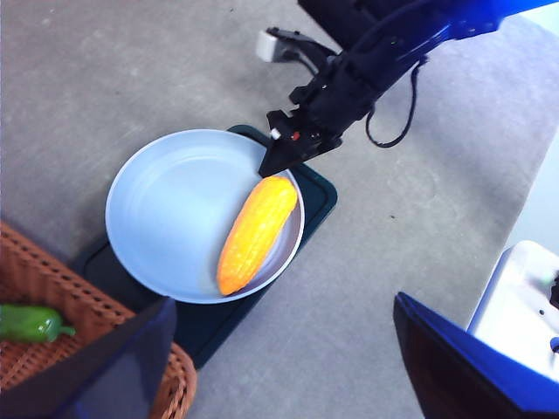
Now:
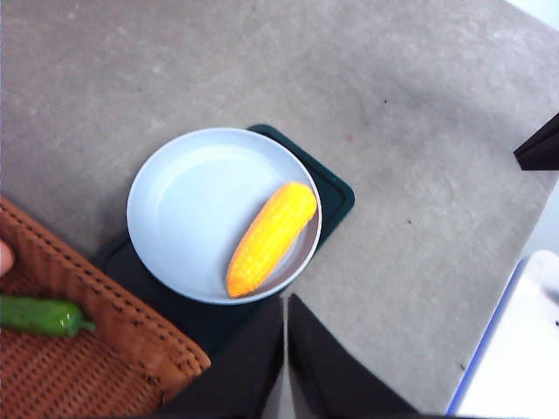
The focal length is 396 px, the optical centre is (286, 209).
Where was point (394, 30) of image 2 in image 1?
hidden
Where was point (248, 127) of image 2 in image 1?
[227, 128]
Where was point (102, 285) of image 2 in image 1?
[80, 289]
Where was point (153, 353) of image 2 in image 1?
hidden
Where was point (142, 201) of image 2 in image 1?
[122, 204]
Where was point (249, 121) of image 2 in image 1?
[229, 122]
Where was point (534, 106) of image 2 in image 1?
[514, 98]
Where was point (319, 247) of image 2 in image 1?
[303, 243]
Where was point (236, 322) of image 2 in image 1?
[220, 323]
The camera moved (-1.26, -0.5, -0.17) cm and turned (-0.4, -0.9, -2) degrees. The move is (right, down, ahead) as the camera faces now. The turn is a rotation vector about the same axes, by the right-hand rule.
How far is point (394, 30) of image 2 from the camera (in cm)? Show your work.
Match in image 1: hidden, so can't triangulate
Depth by eye ≈ 64.7 cm
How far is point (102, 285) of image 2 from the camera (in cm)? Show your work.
Match in image 1: (80, 289)
Lens distortion: small
With the camera's turn undone = (80, 289) rotated by (0.4, 0.9, 2) degrees = (86, 278)
Parallax in x = 86 − 102 = -16 px
Pixels from centre = 86 − 286 = -200 px
Depth = (focal length × move right − pixels from centre × move ahead) / parallax = (396 × (-1.26) − (-200) × (-0.17)) / (-16) = (-498.96 − 34) / (-16) = -532.96 / (-16) = 33.3 cm
